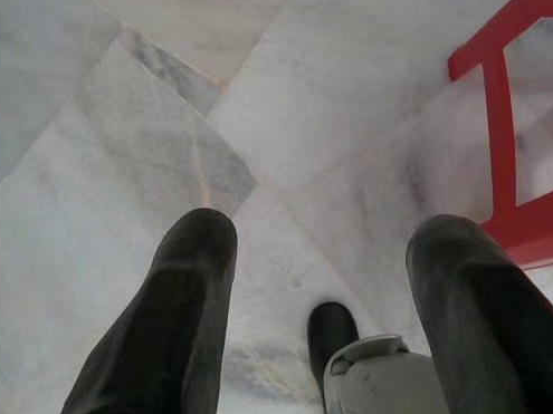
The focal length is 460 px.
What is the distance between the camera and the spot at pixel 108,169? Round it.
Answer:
About 0.70 meters
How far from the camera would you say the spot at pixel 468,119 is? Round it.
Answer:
About 0.67 meters
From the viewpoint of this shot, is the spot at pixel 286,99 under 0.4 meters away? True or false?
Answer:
False
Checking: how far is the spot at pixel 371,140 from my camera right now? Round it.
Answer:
About 0.68 meters
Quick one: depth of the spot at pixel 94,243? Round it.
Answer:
About 0.68 meters
